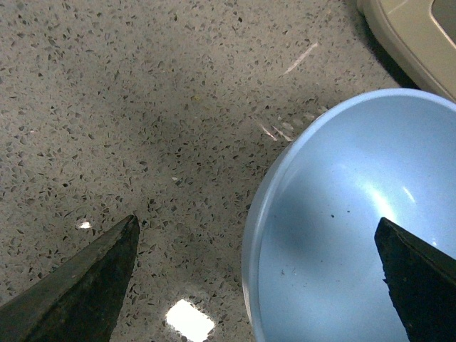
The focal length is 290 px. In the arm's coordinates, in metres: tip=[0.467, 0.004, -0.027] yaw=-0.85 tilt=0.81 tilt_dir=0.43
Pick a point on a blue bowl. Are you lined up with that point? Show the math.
Blue bowl: pixel (375, 158)
Going straight down, the gripper lands at: (219, 237)
Gap right in the image ≈ 0.079 m
Gap up in the image ≈ 0.043 m
Image right, in the arm's axes = (cos(yaw), sin(yaw)) = (cos(-0.85), sin(-0.85)) = (0.660, -0.751)
Image up, in the arm's axes = (-sin(yaw), cos(yaw)) = (0.751, 0.660)
Move = gap right × image right + gap up × image up = 0.079 × (0.660, -0.751) + 0.043 × (0.751, 0.660) = (0.084, -0.031) m
Target = tip + move = (0.467, 0.004) + (0.084, -0.031) = (0.551, -0.027) m
Length of the move = √(0.084² + (-0.031)²) = 0.090 m
Lined up (within 0.02 m)? 0.090 ≥ 0.02, so no
